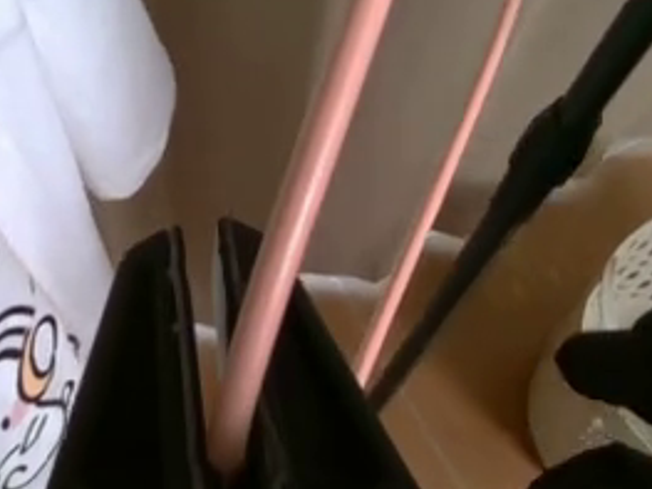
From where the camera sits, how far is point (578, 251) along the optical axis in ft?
4.54

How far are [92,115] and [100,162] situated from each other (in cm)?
4.3

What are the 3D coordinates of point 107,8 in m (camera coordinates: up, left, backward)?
(0.123, 0.113, -0.415)

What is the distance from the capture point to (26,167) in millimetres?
396

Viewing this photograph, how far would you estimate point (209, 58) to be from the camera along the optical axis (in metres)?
0.63

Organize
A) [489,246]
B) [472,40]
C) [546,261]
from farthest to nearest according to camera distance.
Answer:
[546,261] > [472,40] > [489,246]

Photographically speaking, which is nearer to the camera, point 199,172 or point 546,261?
point 199,172

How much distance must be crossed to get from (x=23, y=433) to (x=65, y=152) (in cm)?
17.1

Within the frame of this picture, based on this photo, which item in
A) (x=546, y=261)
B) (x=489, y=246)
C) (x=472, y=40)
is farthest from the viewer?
(x=546, y=261)

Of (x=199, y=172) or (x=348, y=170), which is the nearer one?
(x=199, y=172)

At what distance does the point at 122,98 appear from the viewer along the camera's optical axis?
1.530 ft

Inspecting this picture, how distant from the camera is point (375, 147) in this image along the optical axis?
0.95m

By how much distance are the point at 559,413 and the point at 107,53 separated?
84.6cm

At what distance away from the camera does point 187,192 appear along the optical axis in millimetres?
846

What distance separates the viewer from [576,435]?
1.07 m

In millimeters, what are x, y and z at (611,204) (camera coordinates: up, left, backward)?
(61, -436, -1431)

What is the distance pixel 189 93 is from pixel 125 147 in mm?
195

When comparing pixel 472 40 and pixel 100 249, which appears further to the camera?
pixel 472 40

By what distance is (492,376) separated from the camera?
126.7 centimetres

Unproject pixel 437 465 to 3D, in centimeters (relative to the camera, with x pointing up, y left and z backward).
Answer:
(-31.1, -15.0, -119.3)

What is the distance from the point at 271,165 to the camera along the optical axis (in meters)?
0.79

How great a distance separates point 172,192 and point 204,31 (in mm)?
270

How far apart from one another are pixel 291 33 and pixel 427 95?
0.28m
